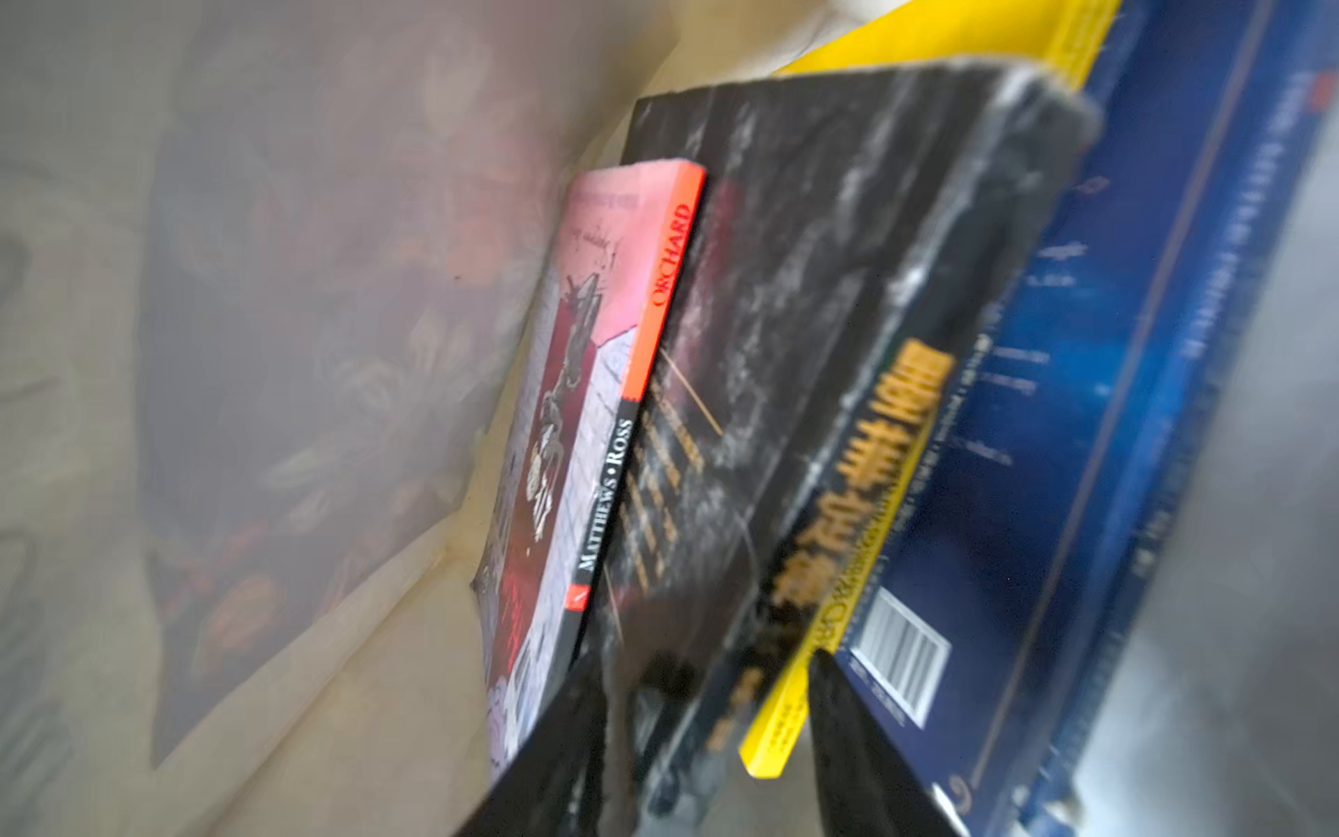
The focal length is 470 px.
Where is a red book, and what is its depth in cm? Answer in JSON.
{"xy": [580, 406], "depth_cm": 12.7}
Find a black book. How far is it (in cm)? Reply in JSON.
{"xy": [833, 291], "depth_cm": 6.3}
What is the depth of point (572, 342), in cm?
14.1
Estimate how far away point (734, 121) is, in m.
0.097
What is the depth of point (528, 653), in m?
0.135
